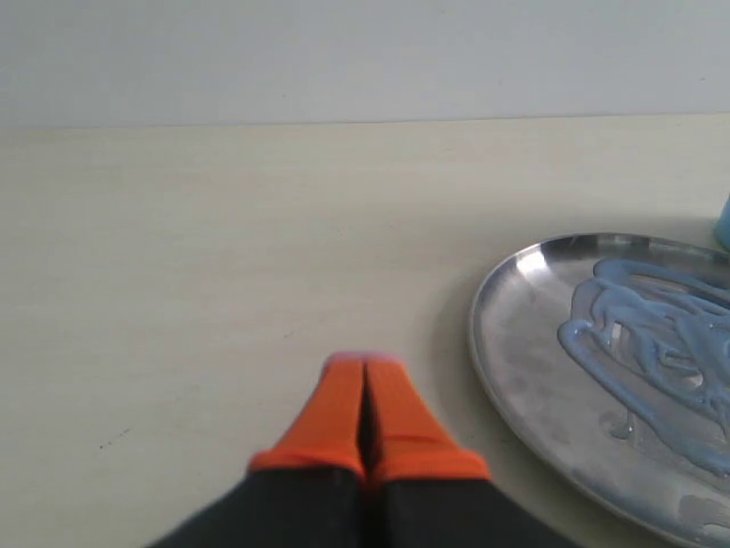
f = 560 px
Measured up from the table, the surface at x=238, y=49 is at 3.3 inches.
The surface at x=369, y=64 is 2.6 inches above the table.
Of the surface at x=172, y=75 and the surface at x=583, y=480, the surface at x=583, y=480 is lower.
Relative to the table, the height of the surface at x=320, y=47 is 3.4 inches.
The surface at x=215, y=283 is 0.0 inches above the table.
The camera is 10.2 inches above the table.
